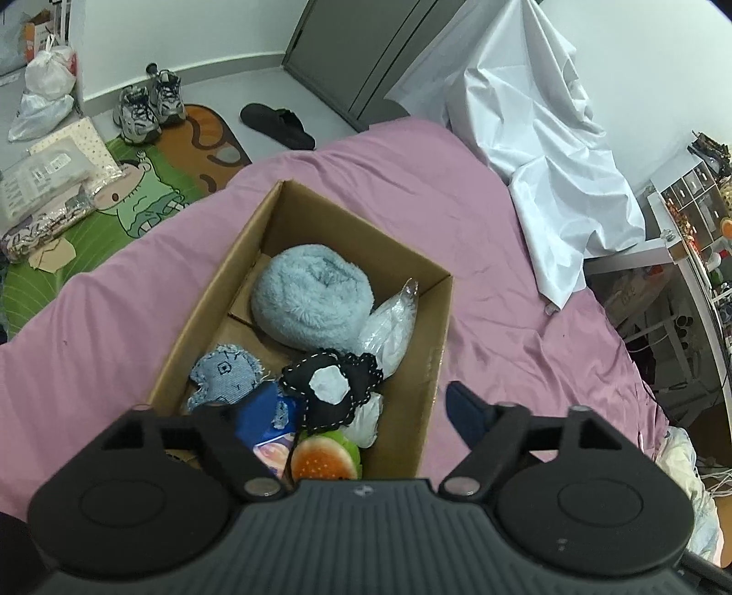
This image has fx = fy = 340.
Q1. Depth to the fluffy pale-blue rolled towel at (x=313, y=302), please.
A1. 8.6 inches

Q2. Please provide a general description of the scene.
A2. A cardboard container holding soft, fuzzy and colourful items rests on a pink cloth, with dark gripper parts in the foreground. Footwear and a patterned mat are visible on the floor behind it, while draped white fabric and a cluttered shelf appear towards the right.

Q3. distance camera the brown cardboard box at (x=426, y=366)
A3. 8.8 inches

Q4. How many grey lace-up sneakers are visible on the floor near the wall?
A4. Two sneakers.

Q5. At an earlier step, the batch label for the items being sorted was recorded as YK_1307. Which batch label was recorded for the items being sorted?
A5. YK_1307

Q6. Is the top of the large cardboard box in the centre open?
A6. Yes, the top of the box is open.

